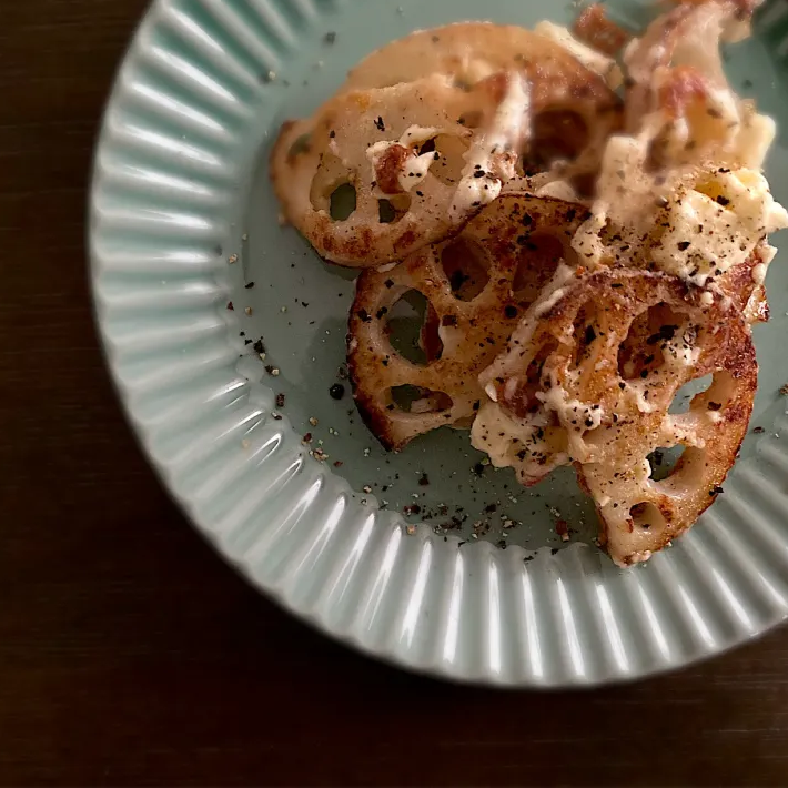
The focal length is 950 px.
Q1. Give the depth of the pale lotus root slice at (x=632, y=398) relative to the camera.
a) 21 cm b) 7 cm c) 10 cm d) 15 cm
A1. a)

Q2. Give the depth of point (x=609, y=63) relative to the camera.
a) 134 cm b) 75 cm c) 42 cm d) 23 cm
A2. d)

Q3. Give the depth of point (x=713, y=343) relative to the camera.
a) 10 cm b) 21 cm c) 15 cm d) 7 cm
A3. b)

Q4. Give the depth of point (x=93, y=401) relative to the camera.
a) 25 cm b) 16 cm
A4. a)

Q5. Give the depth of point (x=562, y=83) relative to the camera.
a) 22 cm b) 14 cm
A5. a)

